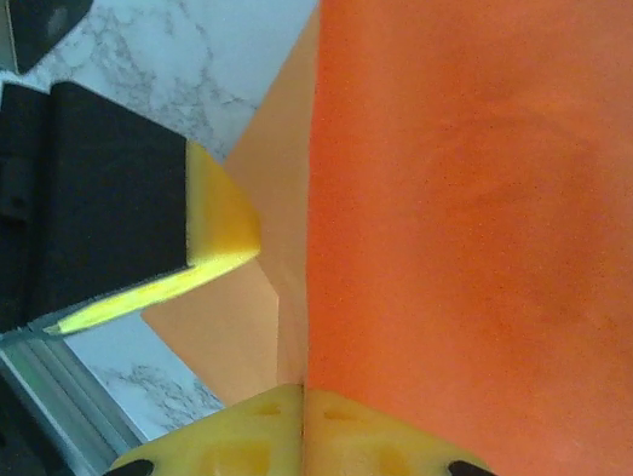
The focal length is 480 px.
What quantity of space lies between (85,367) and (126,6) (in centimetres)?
18.5

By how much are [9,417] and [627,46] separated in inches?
12.75

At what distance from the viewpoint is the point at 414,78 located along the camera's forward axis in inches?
6.59

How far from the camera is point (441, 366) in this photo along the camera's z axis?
0.529 feet

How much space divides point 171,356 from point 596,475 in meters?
0.17

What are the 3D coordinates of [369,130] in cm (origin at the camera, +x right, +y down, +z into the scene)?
(1.9, -3.9, 17.0)

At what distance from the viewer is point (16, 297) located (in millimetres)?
100

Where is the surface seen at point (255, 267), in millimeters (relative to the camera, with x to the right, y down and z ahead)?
(-26, 12, 201)

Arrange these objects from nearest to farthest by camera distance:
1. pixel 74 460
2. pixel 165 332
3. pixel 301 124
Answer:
pixel 301 124 < pixel 165 332 < pixel 74 460

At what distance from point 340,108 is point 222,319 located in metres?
0.10

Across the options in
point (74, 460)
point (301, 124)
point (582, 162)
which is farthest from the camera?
point (74, 460)

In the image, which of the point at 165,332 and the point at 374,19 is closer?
the point at 374,19

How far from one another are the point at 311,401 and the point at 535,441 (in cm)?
10.5

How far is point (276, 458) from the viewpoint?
0.07 m

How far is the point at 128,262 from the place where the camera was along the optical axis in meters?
0.11

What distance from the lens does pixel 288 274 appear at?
19.2cm

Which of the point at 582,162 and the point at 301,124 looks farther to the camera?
the point at 301,124

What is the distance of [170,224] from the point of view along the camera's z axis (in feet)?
0.38

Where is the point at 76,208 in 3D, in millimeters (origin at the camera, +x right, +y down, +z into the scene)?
(-54, -7, 105)

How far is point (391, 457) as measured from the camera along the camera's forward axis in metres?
0.07

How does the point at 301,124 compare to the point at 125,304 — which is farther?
the point at 301,124

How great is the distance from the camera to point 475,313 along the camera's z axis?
161 millimetres

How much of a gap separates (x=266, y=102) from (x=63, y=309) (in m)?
0.13
